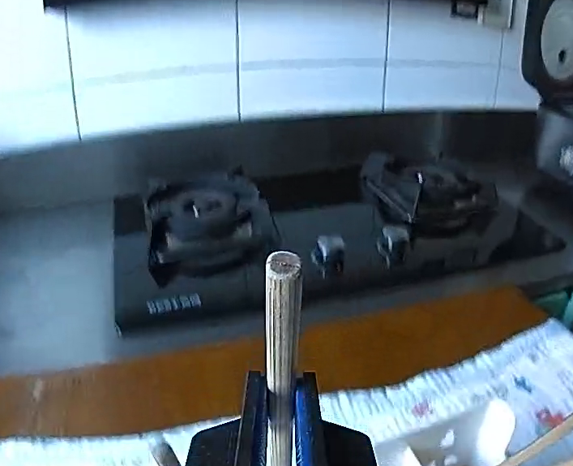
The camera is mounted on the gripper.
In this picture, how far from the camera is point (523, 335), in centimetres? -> About 55.3 cm.
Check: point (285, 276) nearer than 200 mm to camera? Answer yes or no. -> yes
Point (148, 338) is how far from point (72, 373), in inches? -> Roughly 4.3 in in a straight line.
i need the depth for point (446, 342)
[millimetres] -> Close to 564 mm.
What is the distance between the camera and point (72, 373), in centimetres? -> The camera is 50.9 cm from point (72, 373).
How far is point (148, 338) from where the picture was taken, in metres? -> Depth: 0.585 m.
